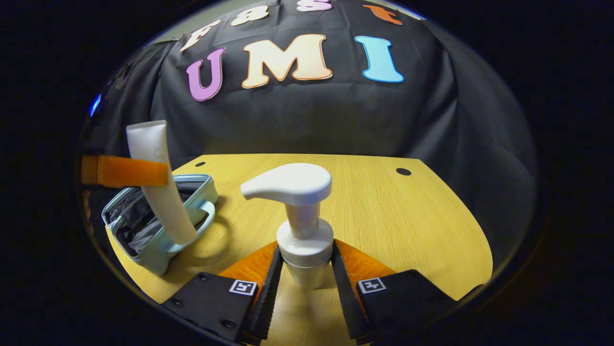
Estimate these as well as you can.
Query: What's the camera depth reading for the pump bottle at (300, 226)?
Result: 9.5 centimetres
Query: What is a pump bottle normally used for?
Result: It is used to dispense liquids such as soap or lotion by pressing the top.
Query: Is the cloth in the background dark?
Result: Yes, the background cloth is dark.
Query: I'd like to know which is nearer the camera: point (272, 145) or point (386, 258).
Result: point (386, 258)
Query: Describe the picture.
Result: A gripper's jaws are around a white pump bottle on a wooden table, with a light blue case and a white tube to the left and colourful letters on a dark cloth behind.
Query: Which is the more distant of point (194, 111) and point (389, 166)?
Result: point (194, 111)
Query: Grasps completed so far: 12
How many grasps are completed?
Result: 12 grasps
